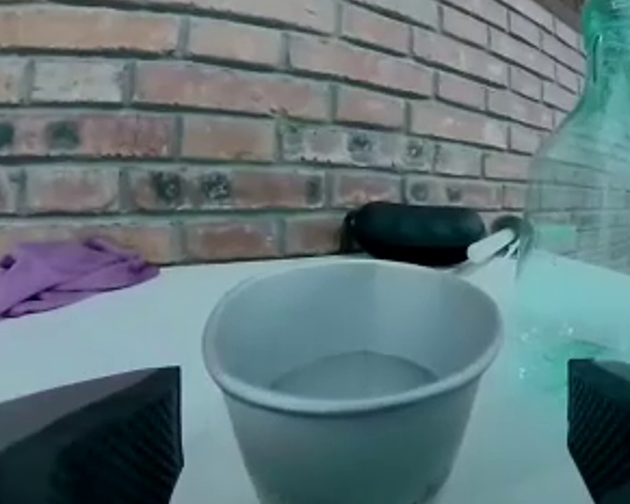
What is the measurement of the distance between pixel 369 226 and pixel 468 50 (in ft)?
1.224

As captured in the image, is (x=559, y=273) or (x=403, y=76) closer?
(x=559, y=273)

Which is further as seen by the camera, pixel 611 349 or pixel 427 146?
pixel 427 146

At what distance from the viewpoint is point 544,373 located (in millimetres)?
160

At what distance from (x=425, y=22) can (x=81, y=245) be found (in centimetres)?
56.2

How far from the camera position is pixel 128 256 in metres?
0.358

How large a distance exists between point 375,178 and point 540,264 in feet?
1.064

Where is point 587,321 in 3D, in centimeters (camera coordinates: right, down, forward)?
(14.2, 4.2, 13.6)

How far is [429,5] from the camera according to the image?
0.414 metres

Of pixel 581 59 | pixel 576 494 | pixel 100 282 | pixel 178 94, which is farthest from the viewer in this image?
pixel 581 59

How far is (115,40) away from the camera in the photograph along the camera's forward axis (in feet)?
1.013

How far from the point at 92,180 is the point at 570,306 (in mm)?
450

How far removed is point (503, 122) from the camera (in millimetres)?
519

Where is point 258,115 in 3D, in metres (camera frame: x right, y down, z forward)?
(-0.073, -0.164, 0.383)

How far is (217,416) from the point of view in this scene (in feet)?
0.537

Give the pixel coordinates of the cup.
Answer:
[351, 440]

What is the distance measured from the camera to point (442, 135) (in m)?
0.478

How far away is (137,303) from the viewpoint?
0.291m
